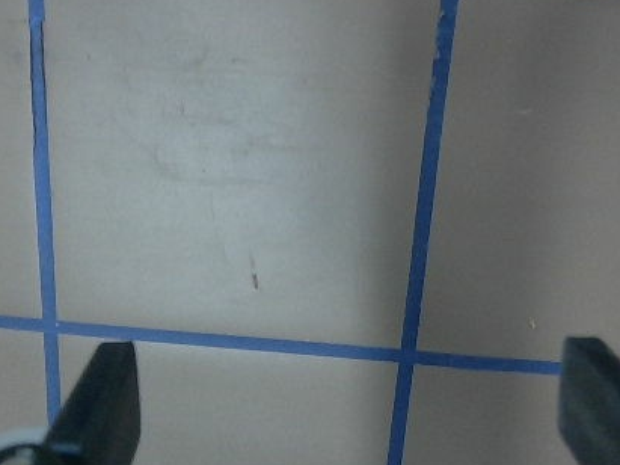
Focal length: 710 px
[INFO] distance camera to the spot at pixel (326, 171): 16.8 in
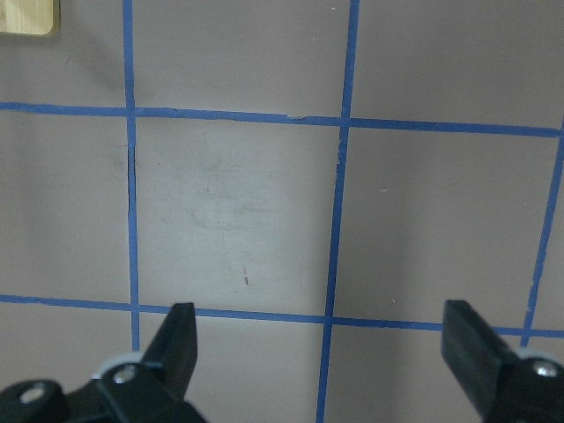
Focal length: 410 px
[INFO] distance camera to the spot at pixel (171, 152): 18.4 in
